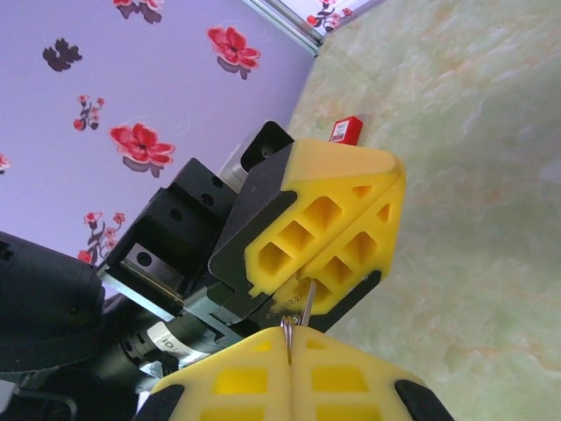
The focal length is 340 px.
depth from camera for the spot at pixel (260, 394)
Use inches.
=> 2.4 in.
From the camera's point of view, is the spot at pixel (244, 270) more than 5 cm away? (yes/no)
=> Yes.
